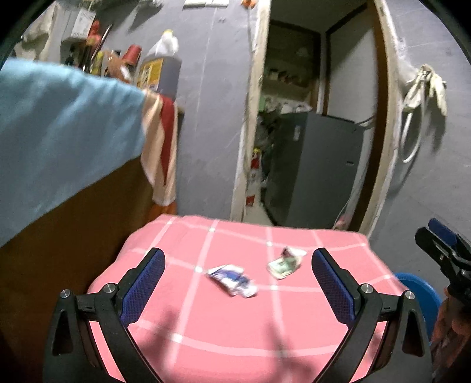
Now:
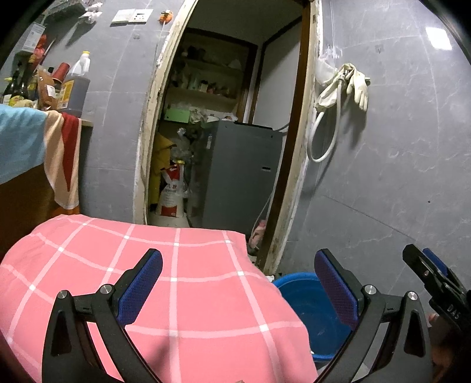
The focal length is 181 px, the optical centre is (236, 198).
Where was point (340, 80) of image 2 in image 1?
[422, 82]
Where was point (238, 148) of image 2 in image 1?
[326, 141]
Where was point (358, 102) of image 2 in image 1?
[440, 107]
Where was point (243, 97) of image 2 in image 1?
[315, 86]
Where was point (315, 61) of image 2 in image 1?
[395, 58]
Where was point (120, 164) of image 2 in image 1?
[220, 155]
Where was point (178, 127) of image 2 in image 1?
hidden
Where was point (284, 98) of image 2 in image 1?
[362, 91]
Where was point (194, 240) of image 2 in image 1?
[334, 244]
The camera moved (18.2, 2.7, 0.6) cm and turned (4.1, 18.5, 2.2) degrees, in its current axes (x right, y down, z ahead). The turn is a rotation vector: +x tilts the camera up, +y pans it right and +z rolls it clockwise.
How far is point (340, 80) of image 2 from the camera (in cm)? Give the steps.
Match in image 1: (422, 82)
Lens distortion: too large to triangulate
Depth by eye ≈ 59.9 cm
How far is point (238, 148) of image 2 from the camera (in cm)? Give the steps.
Match in image 1: (326, 141)
Lens distortion: too large to triangulate
Depth by eye ≈ 110.1 cm
